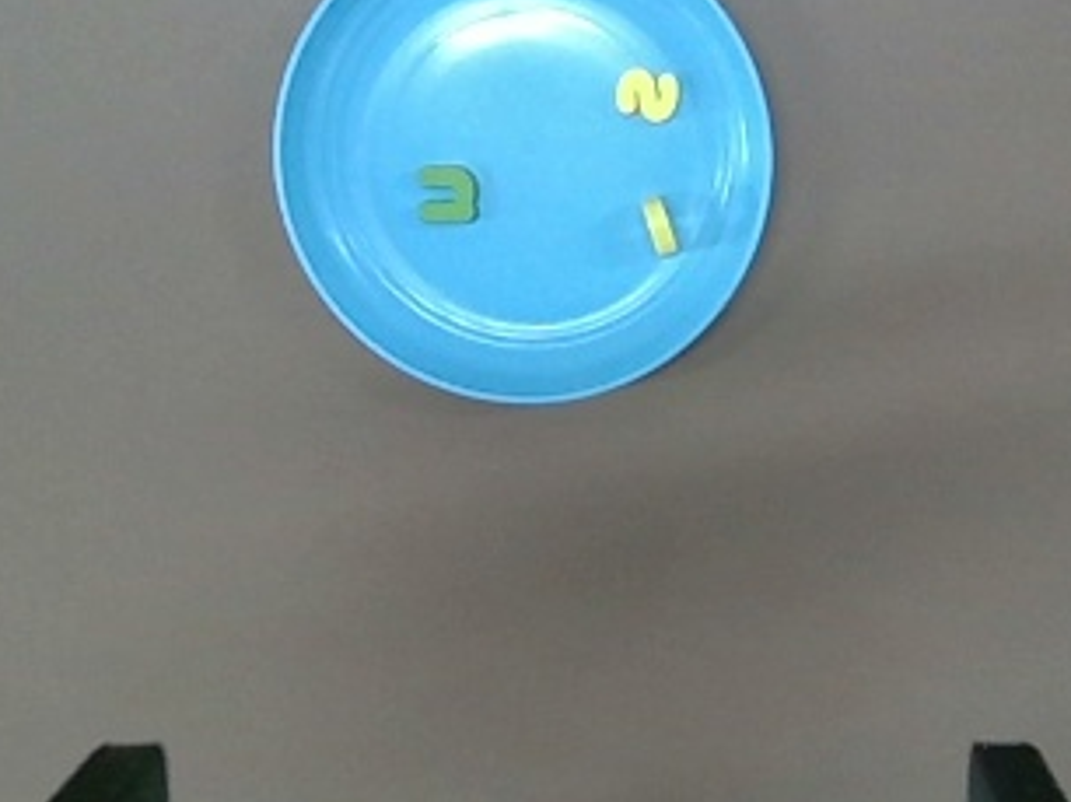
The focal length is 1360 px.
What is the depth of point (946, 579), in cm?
58.5
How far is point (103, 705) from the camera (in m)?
0.60
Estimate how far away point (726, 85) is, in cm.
54.0
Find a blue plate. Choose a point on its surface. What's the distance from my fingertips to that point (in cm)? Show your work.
Where the fingertips would meet: at (573, 773), depth ≈ 16.4 cm
Blue plate: at (519, 113), depth ≈ 55.2 cm
Forward = object depth - fingertip depth = 55.2 - 16.4 = 38.8 cm
Right of the fingertips ≈ -4.6 cm
Down from the fingertips ≈ -12.2 cm
Distance = √(forward² + right² + down²) = √(38.8² + (-4.6)² + (-12.2)²) = 40.9 cm
